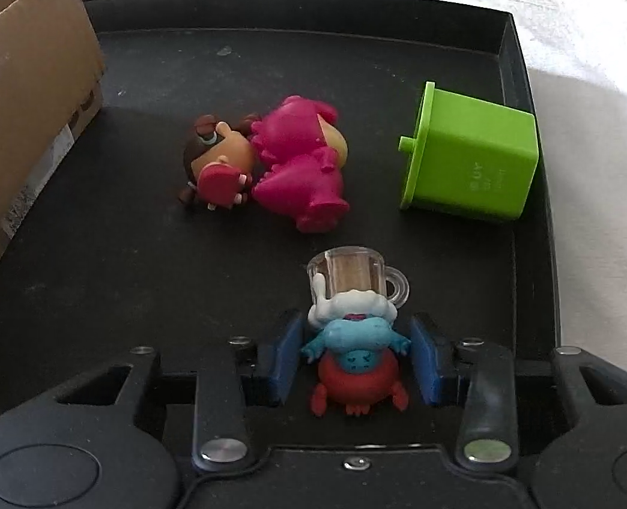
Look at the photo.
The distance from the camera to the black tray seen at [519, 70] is 0.209 m.
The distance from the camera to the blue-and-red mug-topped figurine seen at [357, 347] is 0.123 m.
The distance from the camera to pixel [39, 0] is 0.165 m.
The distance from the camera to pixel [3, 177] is 0.171 m.
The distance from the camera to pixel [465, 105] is 0.162 m.
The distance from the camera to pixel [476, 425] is 0.064 m.
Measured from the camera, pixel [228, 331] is 0.164 m away.
